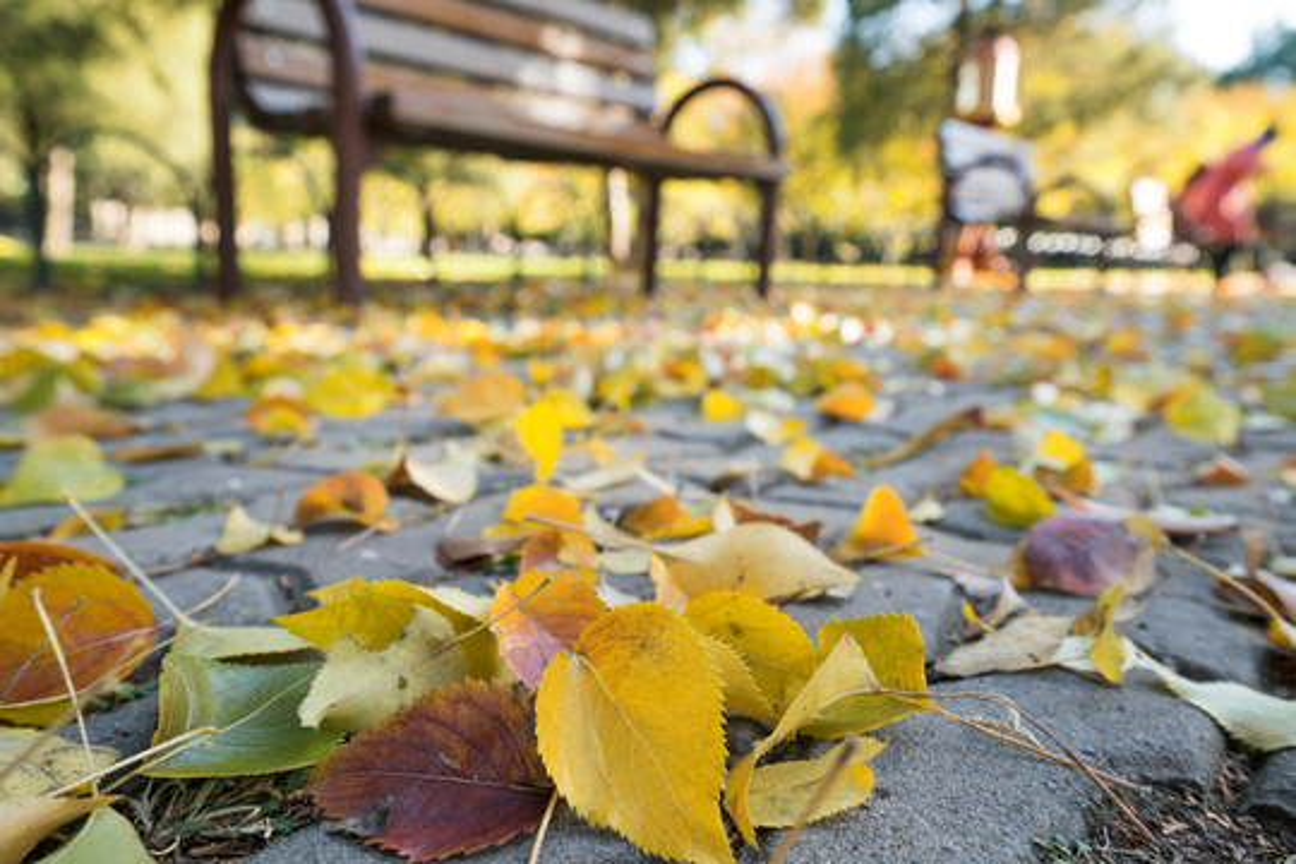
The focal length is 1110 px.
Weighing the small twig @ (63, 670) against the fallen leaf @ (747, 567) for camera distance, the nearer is the small twig.
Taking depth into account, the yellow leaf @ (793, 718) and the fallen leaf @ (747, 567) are 2.8 inches apart.
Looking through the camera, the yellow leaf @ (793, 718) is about 12.2 inches away.
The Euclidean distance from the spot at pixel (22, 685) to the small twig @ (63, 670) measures 1.0 inches.
